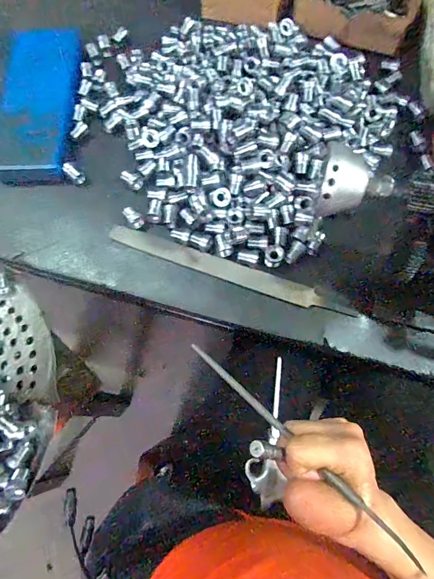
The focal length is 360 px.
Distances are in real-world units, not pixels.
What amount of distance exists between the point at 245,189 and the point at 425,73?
0.301m

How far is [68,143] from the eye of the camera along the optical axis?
48.1cm

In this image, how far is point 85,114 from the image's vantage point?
1.604ft

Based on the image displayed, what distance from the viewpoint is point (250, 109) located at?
1.445ft

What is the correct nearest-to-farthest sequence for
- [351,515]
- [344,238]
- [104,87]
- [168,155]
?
[351,515]
[344,238]
[168,155]
[104,87]

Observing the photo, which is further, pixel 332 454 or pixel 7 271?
pixel 7 271

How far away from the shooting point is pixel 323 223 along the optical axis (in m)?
0.413

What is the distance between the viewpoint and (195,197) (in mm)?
430

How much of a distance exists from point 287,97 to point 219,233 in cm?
20.3

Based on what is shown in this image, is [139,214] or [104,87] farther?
[104,87]

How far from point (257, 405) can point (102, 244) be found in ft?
0.895

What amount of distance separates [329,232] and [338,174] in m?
0.168

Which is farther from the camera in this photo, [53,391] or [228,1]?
[228,1]

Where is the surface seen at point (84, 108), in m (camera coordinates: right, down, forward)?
(-0.181, -0.248, 0.491)

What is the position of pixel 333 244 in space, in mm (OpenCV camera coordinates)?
(133, -51, 410)

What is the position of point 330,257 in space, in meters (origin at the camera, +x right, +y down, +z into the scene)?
(0.130, -0.037, 0.411)

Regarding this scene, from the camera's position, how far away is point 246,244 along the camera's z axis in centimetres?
41.8

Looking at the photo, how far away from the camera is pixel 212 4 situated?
541 mm

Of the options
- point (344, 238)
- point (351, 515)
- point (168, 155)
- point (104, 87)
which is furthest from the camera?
point (104, 87)

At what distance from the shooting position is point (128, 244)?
1.436 ft

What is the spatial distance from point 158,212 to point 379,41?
41.8 cm

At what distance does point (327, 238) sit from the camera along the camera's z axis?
1.351 feet

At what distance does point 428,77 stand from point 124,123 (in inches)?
16.02
